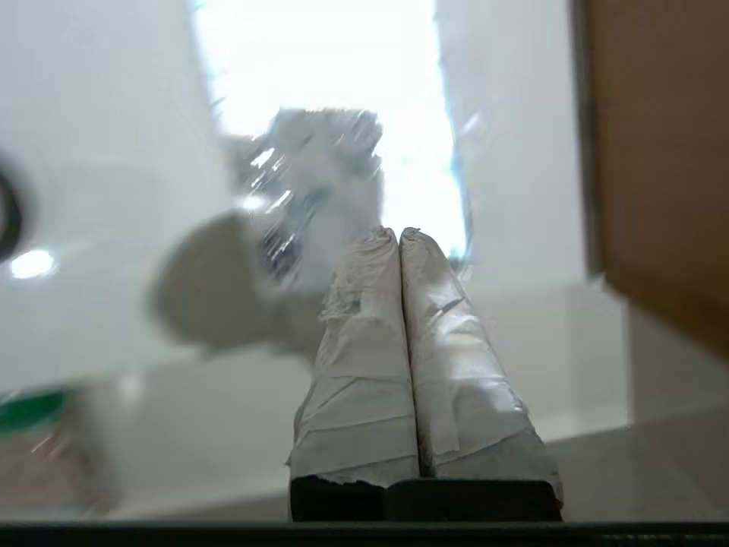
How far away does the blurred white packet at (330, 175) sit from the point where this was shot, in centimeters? About 25.2 cm.
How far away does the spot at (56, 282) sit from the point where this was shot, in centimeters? About 26.5 cm.
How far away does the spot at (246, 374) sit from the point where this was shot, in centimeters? About 50.4 cm.
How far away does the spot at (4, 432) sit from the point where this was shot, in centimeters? About 46.6 cm.
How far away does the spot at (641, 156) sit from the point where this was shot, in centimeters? About 20.4 cm.
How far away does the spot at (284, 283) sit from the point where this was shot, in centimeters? About 26.8 cm.
